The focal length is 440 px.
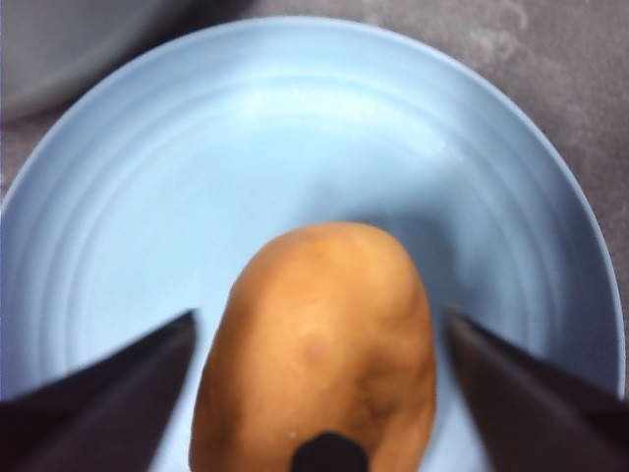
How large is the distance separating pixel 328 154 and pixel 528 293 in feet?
0.270

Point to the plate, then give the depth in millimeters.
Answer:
[198, 147], 168 millimeters

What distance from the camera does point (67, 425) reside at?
0.068 m

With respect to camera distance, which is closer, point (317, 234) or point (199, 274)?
point (317, 234)

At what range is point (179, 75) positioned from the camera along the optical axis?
0.515 ft

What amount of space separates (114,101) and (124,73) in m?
0.011

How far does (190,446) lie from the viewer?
110 millimetres

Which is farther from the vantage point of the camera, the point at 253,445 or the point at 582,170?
the point at 582,170

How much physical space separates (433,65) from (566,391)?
4.03 inches

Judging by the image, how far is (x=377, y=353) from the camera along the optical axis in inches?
3.79

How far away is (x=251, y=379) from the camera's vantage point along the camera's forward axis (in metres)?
0.097

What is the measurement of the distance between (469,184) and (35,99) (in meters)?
0.150

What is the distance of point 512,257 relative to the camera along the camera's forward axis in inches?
5.76

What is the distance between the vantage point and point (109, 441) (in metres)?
0.080

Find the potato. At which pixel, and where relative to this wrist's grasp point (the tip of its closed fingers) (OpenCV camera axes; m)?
(319, 344), offset (0.000, -0.002, -0.038)

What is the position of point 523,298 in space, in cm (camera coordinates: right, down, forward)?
(6.5, 2.1, 14.4)

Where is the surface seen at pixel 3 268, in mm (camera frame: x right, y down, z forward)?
(-112, 12, 156)

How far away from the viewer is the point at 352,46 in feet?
0.489

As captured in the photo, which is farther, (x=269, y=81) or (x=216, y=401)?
(x=269, y=81)
